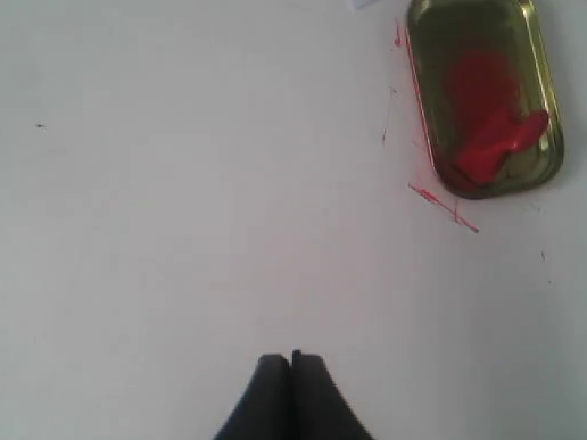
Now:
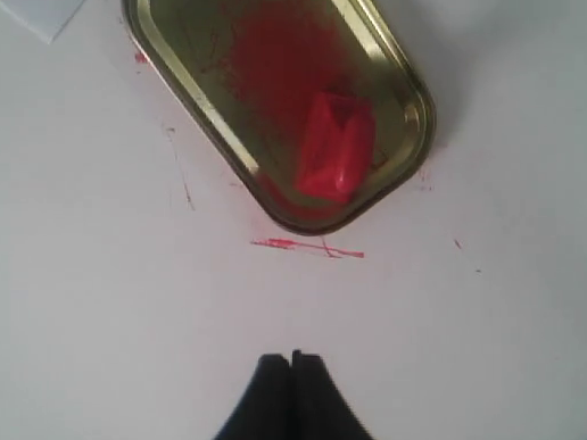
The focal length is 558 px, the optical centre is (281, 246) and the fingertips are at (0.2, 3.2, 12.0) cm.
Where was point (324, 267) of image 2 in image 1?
[446, 228]
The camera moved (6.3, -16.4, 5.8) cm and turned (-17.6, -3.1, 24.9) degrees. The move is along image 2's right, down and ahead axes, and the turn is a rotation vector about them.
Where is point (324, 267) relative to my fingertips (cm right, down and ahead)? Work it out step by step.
In image 1: (446, 228)
Lens distortion: small
With the camera's turn undone = (446, 228) rotated by (17.6, 3.1, -24.9) degrees = (429, -32)
Disparity in y = -32 - 267 = -299 px
Pixels from centre = -32 - 246 = -278 px
Depth = (focal length * move down - pixels from centre * move ahead) / disparity = (558 * (-16.4) - (-278) * 5.8) / (-299) = (-9151.2 - (-1612.4)) / (-299) = -7538.8 / (-299) = 25.2 cm
Right of the camera = (x - centre x) * depth / focal length = (324 - 281) * 25.2 / 558 = 1.9 cm
Down from the camera = (y - centre y) * depth / focal length = (267 - 246) * 25.2 / 558 = 0.9 cm
From the fingertips = (right, down, depth) - fingertips = (1.9, 0.9, 25.2) - (0.2, 3.2, 12.0) = (1.7, -2.3, 13.2) cm
Between the fingers? no
